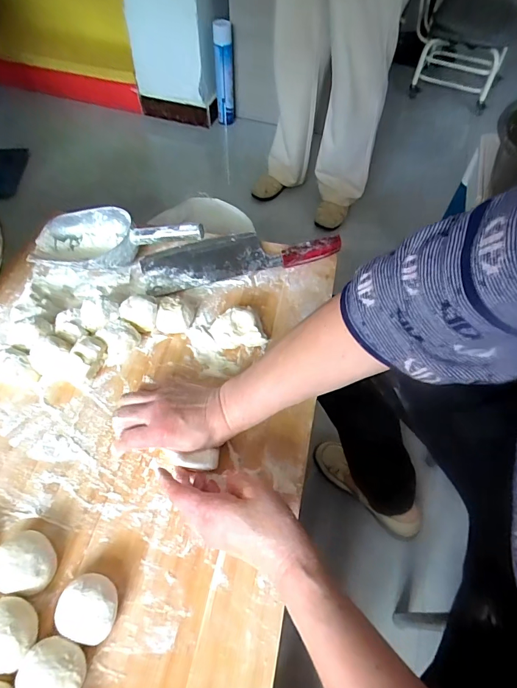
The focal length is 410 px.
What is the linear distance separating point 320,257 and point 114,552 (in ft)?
1.53

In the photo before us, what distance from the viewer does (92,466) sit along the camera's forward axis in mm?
453

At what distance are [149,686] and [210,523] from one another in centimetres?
14.9

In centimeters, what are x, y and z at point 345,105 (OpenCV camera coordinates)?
(25.5, -69.4, 118.0)

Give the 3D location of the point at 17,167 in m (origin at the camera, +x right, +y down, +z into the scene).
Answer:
(-0.881, -0.649, 1.486)

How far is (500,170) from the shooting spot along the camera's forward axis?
71.0cm

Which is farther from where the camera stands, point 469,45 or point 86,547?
point 469,45

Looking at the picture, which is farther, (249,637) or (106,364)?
(106,364)

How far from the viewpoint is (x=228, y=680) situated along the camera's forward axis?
1.148 feet

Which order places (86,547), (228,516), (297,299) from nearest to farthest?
(228,516) < (86,547) < (297,299)

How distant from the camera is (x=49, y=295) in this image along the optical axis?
23.14 inches

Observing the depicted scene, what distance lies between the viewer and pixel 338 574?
818mm

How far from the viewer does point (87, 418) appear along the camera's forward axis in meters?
0.48

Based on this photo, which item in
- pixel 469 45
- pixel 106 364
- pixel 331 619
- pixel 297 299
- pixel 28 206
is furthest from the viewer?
pixel 469 45

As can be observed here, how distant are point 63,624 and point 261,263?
0.48 metres

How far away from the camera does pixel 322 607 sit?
11.74 inches

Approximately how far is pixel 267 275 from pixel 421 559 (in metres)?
0.68

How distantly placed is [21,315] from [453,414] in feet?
1.78

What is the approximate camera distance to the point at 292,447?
18.24 inches

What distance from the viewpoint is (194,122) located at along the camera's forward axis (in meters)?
1.73

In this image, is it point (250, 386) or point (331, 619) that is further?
point (250, 386)

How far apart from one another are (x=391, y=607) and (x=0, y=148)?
188.0 centimetres

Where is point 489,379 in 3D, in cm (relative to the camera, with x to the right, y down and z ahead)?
(17.3, 2.7, 30.4)
